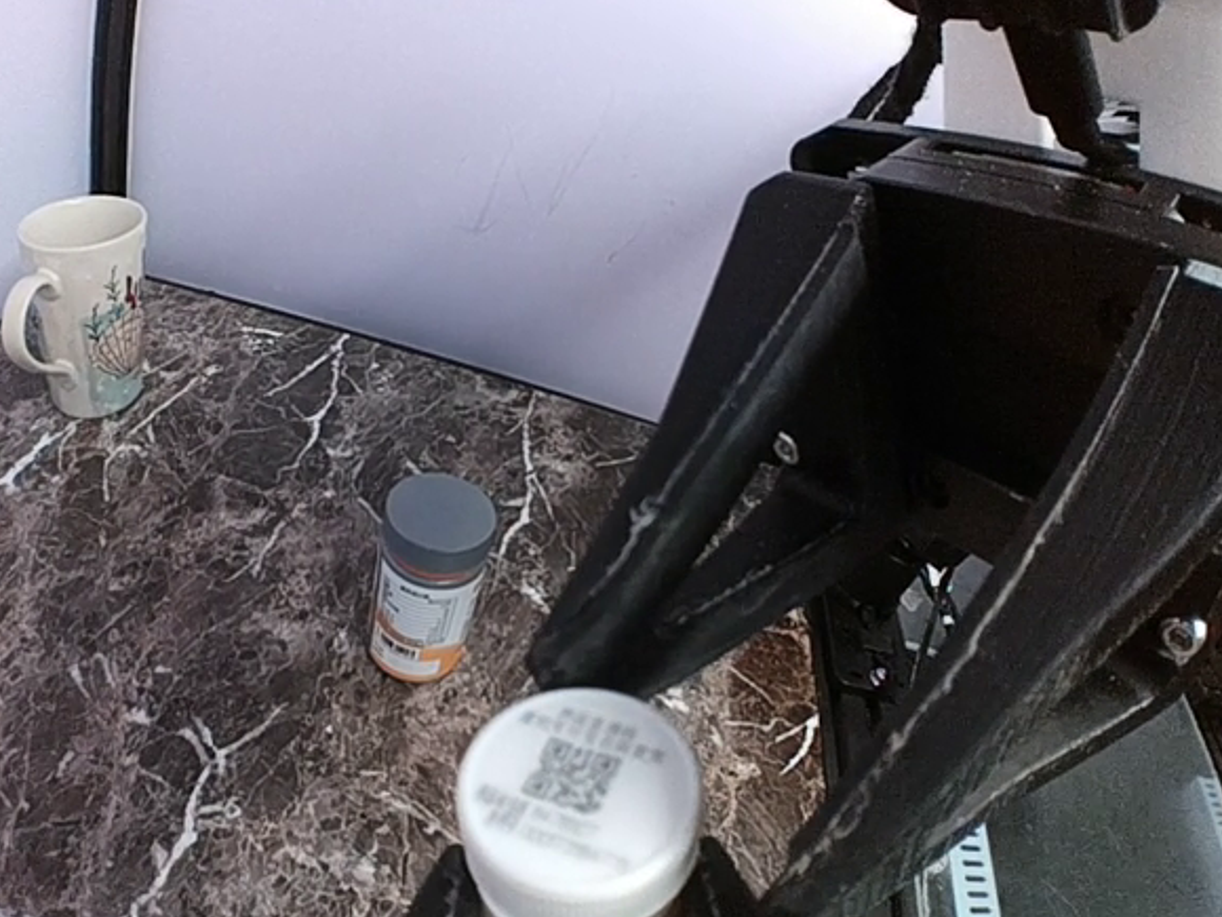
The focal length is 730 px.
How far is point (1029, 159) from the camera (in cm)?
8.3
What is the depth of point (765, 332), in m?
0.087
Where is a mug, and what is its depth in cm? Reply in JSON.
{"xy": [70, 315], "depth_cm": 37.9}
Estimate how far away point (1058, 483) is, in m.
0.056
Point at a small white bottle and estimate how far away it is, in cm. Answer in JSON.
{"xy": [576, 785], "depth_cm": 6.9}
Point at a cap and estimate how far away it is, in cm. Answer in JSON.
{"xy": [441, 521], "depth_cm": 32.1}
